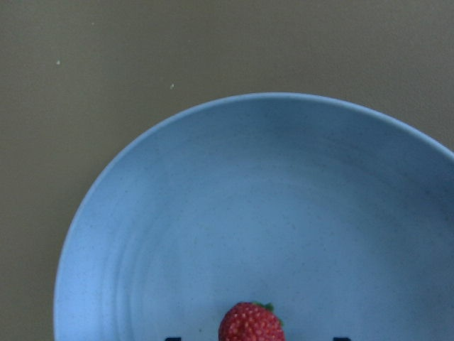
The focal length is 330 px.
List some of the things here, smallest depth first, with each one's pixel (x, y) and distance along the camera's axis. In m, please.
red strawberry: [245, 321]; 0.145 m
blue plate: [338, 215]; 0.156 m

